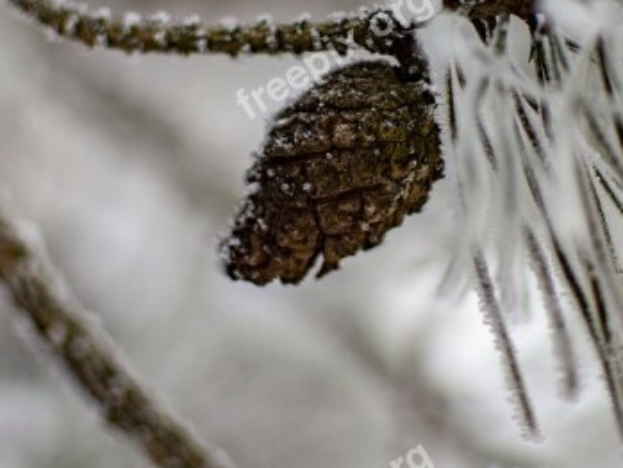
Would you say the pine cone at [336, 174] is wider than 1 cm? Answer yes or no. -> Yes.
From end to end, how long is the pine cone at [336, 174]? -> 3.9 cm.
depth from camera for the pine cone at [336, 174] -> 21.0 cm.
